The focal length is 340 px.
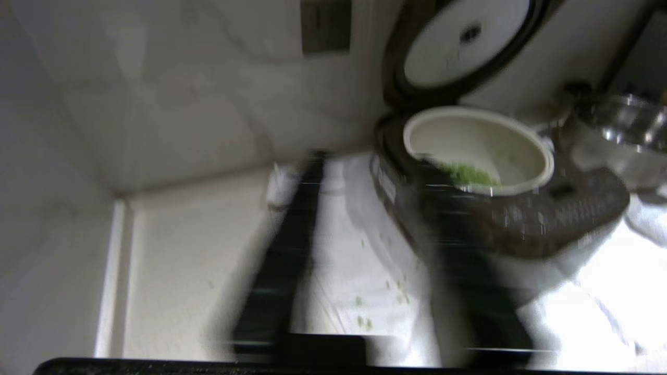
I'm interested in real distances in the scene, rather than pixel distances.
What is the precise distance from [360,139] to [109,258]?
0.53 metres

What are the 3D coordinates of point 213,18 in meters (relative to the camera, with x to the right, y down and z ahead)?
(-0.186, -0.272, 0.525)

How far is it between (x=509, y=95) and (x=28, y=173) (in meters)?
0.94

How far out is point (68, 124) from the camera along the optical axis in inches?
20.45

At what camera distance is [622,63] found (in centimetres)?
87.7

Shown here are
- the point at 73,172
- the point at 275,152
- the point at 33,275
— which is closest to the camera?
the point at 33,275

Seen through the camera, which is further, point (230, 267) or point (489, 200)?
point (230, 267)

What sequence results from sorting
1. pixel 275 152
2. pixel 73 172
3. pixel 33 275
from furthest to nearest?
1. pixel 275 152
2. pixel 73 172
3. pixel 33 275

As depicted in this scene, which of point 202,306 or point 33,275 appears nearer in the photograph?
point 33,275

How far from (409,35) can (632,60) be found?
2.523 ft

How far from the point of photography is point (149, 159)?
0.63 meters

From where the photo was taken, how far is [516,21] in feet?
1.70

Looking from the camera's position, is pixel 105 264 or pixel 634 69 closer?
pixel 105 264

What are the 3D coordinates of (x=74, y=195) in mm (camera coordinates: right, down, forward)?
(-367, 2, 482)

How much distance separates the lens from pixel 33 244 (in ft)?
1.18

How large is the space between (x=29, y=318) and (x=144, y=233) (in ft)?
1.05

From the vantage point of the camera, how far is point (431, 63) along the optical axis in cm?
53.8

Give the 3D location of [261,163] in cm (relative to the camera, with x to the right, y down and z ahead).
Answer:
(-15.3, -6.4, 72.8)

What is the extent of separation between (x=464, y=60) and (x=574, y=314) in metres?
0.43

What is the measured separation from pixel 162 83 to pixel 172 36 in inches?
3.09

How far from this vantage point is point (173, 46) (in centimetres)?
53.0

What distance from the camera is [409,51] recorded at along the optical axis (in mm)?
491

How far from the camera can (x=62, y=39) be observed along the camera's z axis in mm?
477
